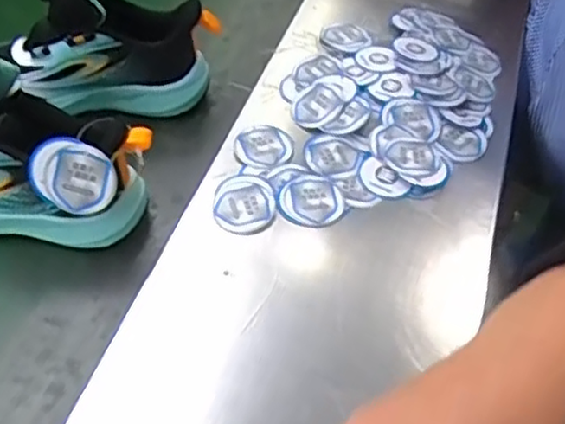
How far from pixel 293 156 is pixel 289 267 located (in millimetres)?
111

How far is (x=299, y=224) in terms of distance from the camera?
0.531 meters

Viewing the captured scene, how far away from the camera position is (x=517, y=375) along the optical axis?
240 mm

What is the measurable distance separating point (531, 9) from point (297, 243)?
1.359 feet

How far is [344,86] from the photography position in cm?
61.7

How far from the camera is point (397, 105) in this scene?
606 mm

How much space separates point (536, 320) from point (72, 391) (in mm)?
319

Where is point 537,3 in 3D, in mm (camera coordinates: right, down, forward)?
(270, -221, 726)

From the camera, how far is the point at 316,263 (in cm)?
50.7

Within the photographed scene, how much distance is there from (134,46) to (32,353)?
260mm

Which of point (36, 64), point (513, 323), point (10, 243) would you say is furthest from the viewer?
point (36, 64)

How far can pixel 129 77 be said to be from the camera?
0.594 m

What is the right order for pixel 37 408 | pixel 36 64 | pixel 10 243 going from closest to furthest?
pixel 37 408, pixel 10 243, pixel 36 64

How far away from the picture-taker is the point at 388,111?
60.5 centimetres

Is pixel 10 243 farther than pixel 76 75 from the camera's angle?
No

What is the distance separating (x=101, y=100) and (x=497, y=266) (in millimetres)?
724

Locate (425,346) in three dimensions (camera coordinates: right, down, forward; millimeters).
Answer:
(99, 94, 479)

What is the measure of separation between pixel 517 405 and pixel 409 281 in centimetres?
27.0

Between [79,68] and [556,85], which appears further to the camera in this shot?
[556,85]

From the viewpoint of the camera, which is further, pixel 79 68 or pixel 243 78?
pixel 243 78

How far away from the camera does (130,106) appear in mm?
612

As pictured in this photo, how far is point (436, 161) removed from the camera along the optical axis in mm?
573

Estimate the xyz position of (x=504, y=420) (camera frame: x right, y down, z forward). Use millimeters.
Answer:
(77, 72, 237)
